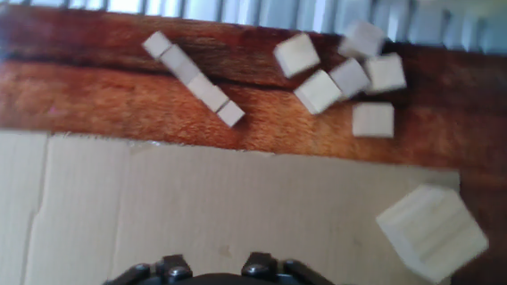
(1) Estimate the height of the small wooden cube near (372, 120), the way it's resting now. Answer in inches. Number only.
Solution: 1.2
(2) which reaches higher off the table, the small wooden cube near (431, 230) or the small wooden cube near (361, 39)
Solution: small wooden cube near (431, 230)
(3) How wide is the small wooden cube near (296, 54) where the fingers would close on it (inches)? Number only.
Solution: 1.5
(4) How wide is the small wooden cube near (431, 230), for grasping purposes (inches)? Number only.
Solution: 3.2
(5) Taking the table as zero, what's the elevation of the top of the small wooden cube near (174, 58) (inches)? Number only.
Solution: 0.7
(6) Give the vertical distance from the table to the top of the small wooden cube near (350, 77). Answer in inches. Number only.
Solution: 1.2
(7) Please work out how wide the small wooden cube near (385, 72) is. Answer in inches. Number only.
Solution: 1.3
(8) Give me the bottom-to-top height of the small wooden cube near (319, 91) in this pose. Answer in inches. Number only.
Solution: 1.2
